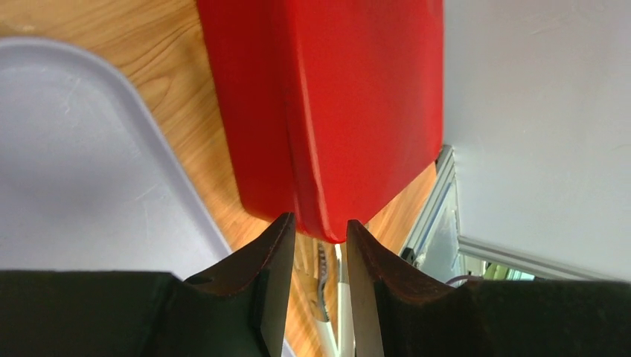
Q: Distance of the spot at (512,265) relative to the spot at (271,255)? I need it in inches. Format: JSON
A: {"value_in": 30.1}
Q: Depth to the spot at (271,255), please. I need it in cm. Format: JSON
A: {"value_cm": 9.3}
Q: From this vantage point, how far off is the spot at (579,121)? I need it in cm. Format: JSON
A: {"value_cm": 43.5}
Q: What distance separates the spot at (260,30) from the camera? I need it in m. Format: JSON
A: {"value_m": 0.146}
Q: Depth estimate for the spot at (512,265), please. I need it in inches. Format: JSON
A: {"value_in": 27.5}
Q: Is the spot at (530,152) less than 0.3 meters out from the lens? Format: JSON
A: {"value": false}
